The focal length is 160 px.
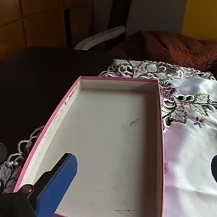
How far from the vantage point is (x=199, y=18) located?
0.70 meters

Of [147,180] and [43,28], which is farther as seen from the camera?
[43,28]

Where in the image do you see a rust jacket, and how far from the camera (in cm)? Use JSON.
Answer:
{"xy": [197, 54], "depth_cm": 60.6}

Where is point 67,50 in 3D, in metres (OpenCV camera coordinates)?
(-0.183, -0.240, 0.641)

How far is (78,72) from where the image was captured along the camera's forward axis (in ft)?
1.53

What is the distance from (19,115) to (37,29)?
860 millimetres

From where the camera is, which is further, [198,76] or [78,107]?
[198,76]

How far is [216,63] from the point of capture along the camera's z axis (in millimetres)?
549

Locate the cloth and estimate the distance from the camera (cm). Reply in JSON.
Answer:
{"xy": [197, 185], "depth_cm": 18.1}

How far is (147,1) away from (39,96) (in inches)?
34.88

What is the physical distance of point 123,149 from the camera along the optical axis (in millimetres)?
243

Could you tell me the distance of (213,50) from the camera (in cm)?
58.2

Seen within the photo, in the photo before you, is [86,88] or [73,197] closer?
[73,197]

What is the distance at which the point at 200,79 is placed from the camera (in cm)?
39.1

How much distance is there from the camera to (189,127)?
0.866ft

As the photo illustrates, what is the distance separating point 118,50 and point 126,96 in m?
0.56

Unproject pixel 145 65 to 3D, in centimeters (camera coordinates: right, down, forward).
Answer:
(10.4, -12.4, 43.8)

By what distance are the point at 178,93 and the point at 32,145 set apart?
0.33m

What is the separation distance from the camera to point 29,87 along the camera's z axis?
1.413ft
